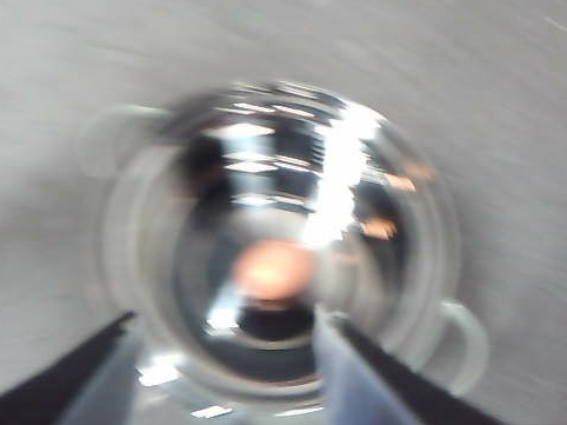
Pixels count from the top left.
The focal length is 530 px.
To grab the egg at x=275, y=269, do I steer left or right?

Right for the egg at x=275, y=269.

Along the tool's pointing axis, how far past the tip is the egg at x=275, y=269, in millimetres?

About 261 mm, forward only.

